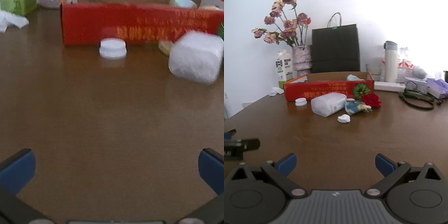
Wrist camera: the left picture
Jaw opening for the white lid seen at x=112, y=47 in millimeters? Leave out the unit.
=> 40
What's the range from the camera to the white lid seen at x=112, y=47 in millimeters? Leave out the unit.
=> 372
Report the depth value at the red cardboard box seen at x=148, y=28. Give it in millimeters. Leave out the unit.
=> 400
